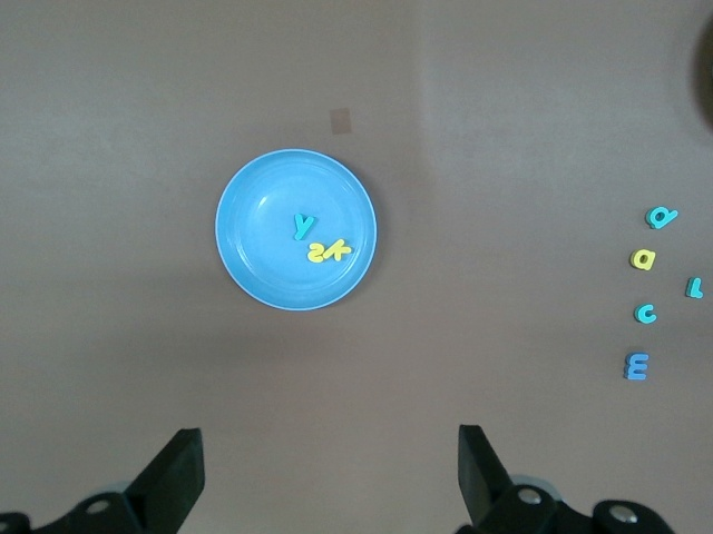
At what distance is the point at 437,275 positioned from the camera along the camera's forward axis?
55.6 centimetres

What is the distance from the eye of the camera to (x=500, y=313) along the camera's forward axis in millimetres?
563

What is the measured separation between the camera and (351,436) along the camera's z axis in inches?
23.46

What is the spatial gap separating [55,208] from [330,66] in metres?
0.40

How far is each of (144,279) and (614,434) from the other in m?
0.67

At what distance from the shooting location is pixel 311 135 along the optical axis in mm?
531

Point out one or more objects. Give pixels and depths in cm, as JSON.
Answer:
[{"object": "blue plate", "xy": [256, 267], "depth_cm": 55.2}]

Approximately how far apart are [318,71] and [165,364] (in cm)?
43.0

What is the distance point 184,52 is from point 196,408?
461 millimetres

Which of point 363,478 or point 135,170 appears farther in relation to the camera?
point 363,478

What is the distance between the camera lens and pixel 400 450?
59.8 cm

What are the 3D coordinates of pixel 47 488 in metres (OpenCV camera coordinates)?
(-0.452, 0.314, 0.620)

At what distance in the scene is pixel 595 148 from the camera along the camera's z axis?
526 mm

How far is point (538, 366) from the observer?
0.57 metres

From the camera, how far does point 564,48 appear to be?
50.8cm

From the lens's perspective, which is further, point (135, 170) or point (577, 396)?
point (577, 396)

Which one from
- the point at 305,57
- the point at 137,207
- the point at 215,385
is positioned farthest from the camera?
the point at 215,385

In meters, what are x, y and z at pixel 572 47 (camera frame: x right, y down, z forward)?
(0.251, -0.267, 0.507)
